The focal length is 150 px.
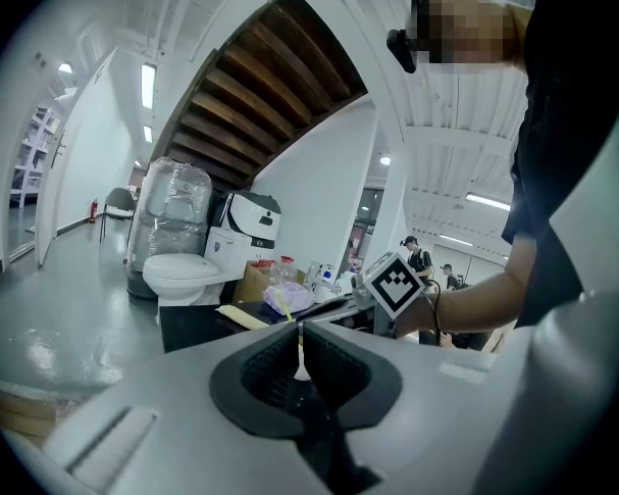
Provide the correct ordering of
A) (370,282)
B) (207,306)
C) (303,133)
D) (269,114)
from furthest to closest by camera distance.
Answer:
(303,133)
(269,114)
(207,306)
(370,282)

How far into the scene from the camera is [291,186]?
1774mm

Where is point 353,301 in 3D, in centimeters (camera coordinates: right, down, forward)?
(7.0, 8.5, 23.1)

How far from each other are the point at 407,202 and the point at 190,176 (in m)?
4.12

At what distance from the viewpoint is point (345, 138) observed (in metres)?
1.46

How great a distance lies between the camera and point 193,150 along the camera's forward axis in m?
1.44

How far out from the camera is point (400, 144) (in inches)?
66.14

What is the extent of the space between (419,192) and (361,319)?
393.4cm

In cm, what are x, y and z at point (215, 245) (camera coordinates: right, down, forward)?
(-69.1, -1.7, 102.6)

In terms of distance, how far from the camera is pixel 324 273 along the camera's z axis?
2.150ft

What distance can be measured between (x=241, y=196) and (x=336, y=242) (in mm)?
997

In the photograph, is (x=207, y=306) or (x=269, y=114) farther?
(x=269, y=114)

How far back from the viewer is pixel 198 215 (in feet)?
3.51

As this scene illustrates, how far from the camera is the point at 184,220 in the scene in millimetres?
972

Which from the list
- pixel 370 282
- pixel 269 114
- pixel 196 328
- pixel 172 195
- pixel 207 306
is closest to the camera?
pixel 370 282

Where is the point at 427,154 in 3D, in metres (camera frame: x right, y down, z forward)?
(1.870, -1.464, 1.889)

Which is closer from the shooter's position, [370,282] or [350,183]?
[370,282]

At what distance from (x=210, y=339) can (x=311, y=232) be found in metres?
1.32

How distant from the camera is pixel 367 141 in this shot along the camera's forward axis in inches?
52.02

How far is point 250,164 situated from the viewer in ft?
6.74

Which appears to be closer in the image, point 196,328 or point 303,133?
point 196,328

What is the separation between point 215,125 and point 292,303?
2.08 meters

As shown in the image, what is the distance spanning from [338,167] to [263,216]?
35.32 inches
